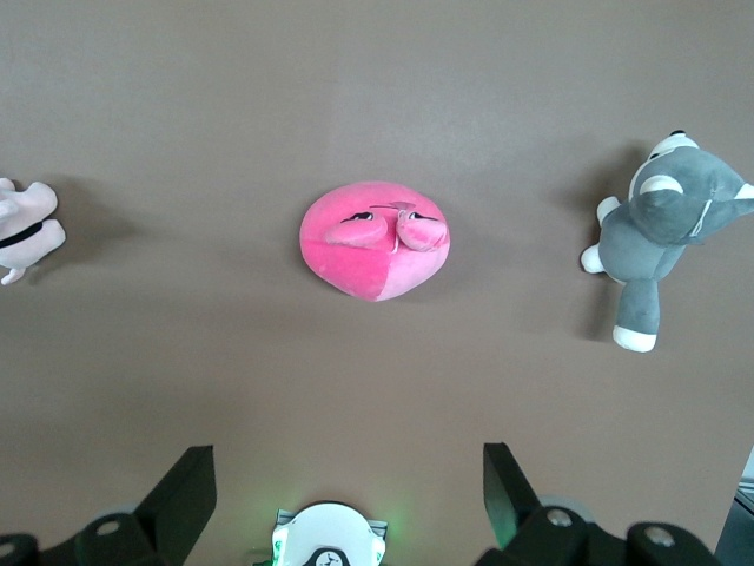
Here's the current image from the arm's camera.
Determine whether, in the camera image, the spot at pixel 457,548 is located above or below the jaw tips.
below

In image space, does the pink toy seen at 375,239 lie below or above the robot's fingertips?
above

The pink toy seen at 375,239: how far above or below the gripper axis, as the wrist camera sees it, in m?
0.070 up

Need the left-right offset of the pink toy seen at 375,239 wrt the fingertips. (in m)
0.009 to the right

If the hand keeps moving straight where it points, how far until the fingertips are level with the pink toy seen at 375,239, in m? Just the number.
0.328

